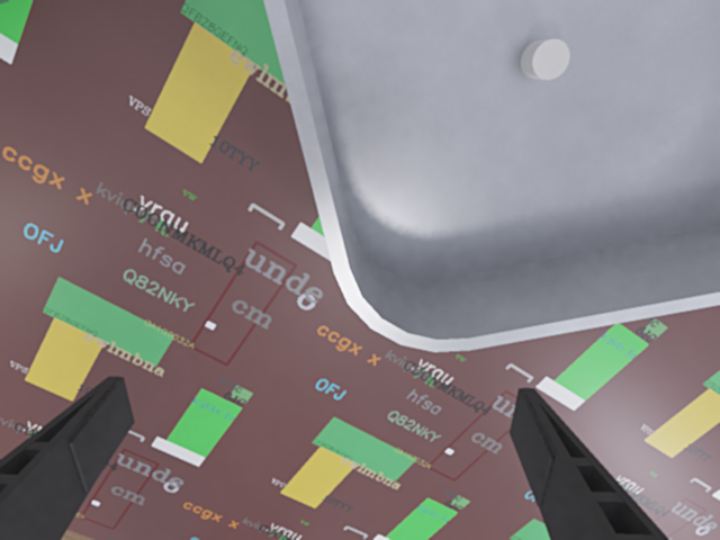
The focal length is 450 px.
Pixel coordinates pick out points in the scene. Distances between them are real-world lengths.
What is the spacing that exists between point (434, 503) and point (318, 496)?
0.102 m

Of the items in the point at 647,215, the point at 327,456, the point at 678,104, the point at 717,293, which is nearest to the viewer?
the point at 717,293

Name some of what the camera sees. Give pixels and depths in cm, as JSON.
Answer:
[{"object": "cap", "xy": [545, 59], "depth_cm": 22.4}]

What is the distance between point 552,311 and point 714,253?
106 millimetres

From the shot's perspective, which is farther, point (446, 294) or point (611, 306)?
point (446, 294)

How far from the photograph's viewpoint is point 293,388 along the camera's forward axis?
13.17 inches

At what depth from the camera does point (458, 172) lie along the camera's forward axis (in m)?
0.265

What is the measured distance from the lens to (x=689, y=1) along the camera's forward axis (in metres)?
0.230

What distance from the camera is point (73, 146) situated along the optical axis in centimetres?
25.7

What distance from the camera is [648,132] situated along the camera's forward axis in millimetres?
257

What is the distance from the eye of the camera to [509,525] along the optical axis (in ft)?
1.330

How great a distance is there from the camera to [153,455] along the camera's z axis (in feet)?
1.182

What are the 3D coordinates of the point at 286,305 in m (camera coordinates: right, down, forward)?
(-0.050, 0.024, 0.304)

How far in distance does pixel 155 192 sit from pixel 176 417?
0.178 meters

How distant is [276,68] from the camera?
242 millimetres

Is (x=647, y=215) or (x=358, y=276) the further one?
(x=647, y=215)

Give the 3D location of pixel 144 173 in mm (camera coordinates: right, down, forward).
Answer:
(-128, -57, 265)

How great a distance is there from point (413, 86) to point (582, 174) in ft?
0.377
